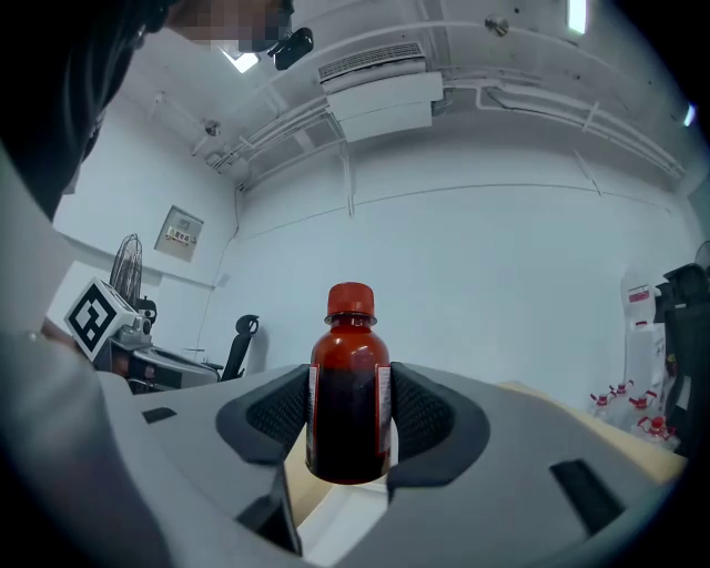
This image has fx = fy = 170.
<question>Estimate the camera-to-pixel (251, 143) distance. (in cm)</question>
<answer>144 cm</answer>
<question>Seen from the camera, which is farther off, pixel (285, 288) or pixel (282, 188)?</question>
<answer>pixel (282, 188)</answer>
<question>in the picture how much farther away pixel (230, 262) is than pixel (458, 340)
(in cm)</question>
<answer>99 cm</answer>
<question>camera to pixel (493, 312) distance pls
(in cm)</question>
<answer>82 cm</answer>
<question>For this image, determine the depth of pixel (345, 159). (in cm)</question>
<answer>148 cm</answer>
